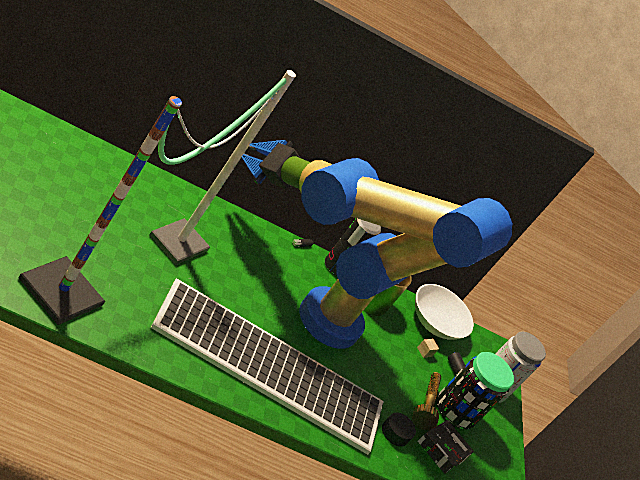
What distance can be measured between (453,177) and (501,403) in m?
0.576

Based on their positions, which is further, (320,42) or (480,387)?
(320,42)

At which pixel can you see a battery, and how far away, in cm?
(456, 362), 249.6 cm

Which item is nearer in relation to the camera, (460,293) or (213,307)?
(213,307)

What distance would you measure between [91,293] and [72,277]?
0.060m

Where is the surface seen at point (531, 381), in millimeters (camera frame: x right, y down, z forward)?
(650, 435, 3973)

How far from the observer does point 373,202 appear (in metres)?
2.181

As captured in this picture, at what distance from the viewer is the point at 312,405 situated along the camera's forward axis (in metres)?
2.219

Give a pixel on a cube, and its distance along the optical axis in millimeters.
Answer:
(428, 348), 2477 millimeters

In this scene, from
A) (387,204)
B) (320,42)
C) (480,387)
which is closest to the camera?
(387,204)

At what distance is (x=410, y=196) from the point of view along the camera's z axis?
2176 millimetres

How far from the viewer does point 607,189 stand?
5073 millimetres

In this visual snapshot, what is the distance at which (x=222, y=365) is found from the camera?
2.182 m

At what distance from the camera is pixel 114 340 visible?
2.109 meters

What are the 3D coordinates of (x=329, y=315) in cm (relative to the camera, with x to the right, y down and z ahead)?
(1.7, 13.8, 235.9)

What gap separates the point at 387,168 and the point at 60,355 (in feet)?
2.986

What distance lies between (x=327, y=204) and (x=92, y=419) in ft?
3.561

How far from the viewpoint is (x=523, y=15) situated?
207.57 inches

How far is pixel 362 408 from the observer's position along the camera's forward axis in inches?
89.68
